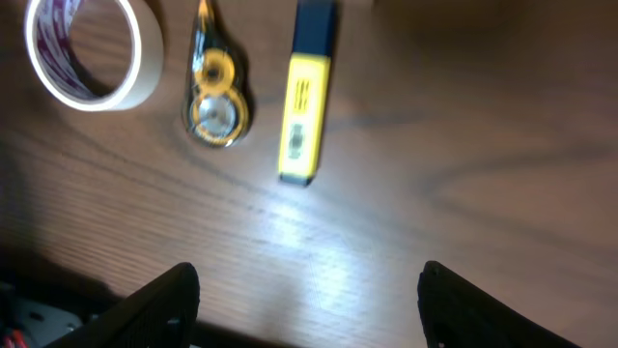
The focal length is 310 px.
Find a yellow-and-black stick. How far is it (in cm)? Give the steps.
Location: (301, 143)
Endpoints: (287, 88), (326, 93)
Size in pixels = sqrt((326 - 287)^2 + (93 - 88)^2) = 39 px
Real size: about 2.5 cm
Distance = focal length * real size / size in pixels = 310 * 2.5 / 39 = 19.9 cm
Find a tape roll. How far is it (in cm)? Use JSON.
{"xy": [50, 14], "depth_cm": 21.5}
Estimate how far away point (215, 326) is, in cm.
26.5
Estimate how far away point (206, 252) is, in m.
0.252
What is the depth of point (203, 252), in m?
0.252
